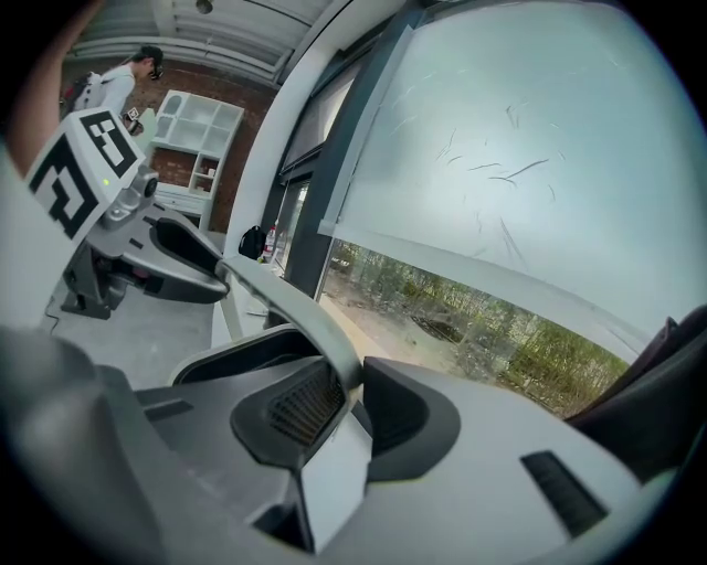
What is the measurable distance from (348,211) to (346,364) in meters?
0.52

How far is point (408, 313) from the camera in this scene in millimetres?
364

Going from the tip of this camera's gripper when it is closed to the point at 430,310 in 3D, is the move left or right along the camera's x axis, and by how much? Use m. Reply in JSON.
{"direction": "right", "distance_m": 0.168}

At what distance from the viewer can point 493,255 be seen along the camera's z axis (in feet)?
0.74

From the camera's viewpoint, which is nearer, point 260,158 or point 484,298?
point 484,298

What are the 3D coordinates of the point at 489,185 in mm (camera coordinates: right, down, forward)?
(247, -165, 227)

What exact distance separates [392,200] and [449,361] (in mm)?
391

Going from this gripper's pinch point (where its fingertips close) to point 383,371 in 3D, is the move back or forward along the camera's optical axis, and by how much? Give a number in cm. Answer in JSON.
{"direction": "back", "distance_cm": 2.6}

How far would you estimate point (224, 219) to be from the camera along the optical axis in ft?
5.94

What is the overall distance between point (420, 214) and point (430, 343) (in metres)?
0.28

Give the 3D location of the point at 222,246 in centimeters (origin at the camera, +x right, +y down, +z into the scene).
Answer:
(-172.3, -41.7, 187.9)

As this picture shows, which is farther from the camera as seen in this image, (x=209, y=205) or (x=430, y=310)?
(x=209, y=205)

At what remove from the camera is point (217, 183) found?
1.50 m

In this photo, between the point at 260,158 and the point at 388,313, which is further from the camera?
the point at 260,158

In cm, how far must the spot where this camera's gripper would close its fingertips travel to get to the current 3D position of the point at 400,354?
31.0

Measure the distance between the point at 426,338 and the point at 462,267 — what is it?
16.0cm

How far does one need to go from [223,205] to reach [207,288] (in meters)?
2.42

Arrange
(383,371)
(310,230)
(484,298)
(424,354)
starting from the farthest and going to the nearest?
(310,230)
(424,354)
(484,298)
(383,371)

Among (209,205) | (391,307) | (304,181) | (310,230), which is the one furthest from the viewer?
(209,205)

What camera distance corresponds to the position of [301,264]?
0.57 metres

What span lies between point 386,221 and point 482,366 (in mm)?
381

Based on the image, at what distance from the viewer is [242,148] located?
61.73 inches

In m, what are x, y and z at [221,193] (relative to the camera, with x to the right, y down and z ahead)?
(-1.653, -1.068, 1.661)

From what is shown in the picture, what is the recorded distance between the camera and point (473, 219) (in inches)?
9.92

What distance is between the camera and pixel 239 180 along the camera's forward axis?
5.674ft

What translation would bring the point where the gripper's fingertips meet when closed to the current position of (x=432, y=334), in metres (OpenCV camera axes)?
(0.171, 0.064, 0.207)

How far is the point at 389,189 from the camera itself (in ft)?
1.34
